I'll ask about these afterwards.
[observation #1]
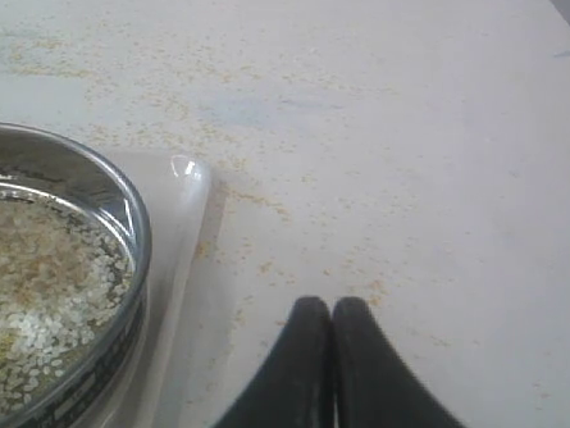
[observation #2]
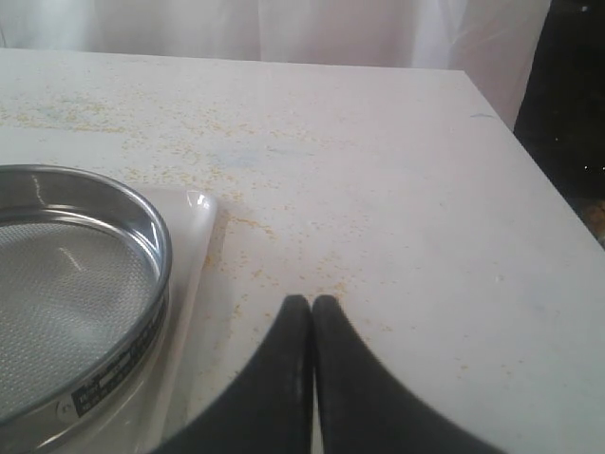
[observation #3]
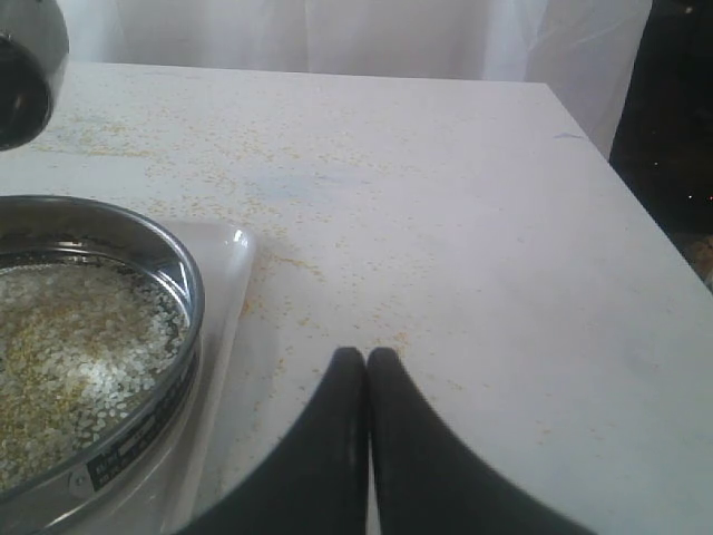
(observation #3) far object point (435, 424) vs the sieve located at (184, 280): The sieve located at (184, 280).
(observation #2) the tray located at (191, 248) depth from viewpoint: 36.0 centimetres.
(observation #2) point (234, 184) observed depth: 43.6 centimetres.
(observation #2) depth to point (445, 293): 34.0 centimetres.
